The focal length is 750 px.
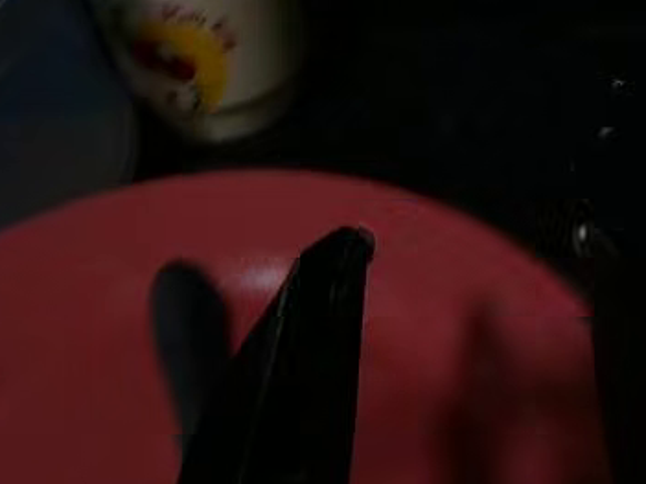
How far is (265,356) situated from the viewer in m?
0.080

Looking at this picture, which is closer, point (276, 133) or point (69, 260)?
point (69, 260)

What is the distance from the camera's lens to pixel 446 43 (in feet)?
1.253

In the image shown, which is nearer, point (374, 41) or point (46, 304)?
point (46, 304)

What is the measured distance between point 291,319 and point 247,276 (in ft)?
0.459

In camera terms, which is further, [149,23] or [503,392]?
[149,23]

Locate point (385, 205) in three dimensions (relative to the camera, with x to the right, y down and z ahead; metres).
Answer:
(0.018, -0.011, 0.213)

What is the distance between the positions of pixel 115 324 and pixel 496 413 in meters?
0.108

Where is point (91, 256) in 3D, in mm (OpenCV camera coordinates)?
(-64, 3, 222)

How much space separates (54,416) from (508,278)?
0.123 m

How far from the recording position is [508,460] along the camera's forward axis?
0.590 ft

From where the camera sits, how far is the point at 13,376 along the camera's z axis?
0.212 meters

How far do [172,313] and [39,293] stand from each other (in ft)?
0.119

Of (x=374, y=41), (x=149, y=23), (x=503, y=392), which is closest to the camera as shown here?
(x=503, y=392)

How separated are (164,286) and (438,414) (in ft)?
0.277

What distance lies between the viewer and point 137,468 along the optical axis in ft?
0.664

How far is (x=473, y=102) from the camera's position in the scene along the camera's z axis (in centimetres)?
35.0

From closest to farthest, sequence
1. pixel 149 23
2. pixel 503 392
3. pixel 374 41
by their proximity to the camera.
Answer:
pixel 503 392
pixel 149 23
pixel 374 41

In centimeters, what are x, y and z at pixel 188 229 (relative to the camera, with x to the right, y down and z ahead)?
(-3.8, -0.4, 22.3)

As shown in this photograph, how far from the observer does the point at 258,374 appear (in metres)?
0.078

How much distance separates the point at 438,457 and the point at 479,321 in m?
0.035

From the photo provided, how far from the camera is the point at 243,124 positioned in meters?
0.344

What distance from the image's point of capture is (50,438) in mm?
207
